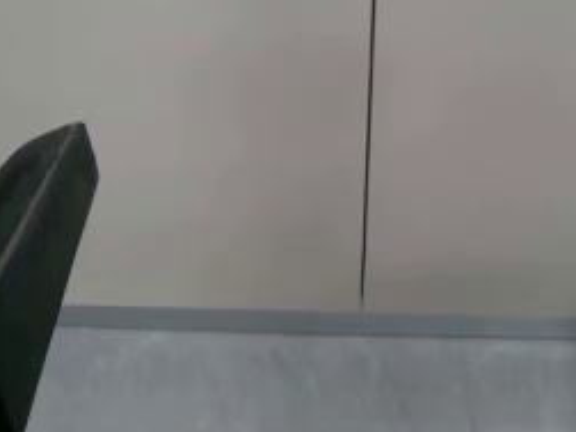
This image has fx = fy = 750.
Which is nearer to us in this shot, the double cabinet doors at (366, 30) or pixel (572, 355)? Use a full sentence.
When the double cabinet doors at (366, 30) and pixel (572, 355) are compared by distance to the camera, the closer is the double cabinet doors at (366, 30).
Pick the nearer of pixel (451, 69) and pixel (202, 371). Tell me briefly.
Depth-wise, of pixel (451, 69) and pixel (202, 371), the nearer is pixel (451, 69).
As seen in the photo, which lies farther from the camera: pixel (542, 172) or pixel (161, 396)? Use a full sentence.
As for pixel (542, 172) and pixel (161, 396), the farther away is pixel (161, 396).
